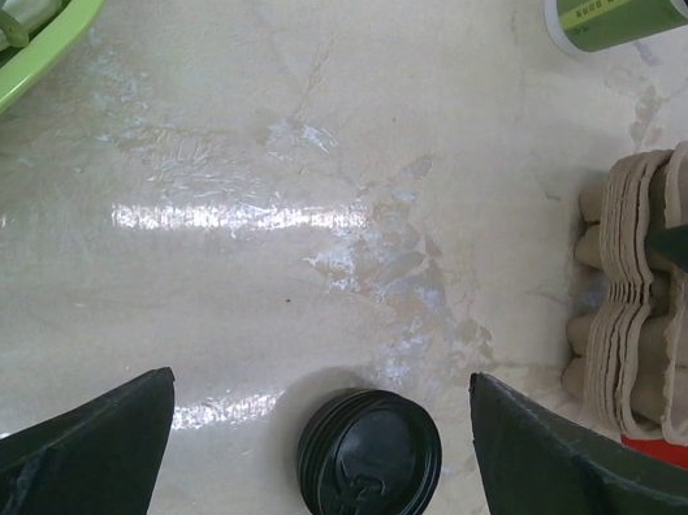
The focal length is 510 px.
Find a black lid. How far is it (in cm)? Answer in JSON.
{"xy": [370, 446], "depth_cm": 31.0}
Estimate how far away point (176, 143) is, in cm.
27.8
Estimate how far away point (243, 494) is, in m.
0.307
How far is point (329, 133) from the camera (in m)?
0.319
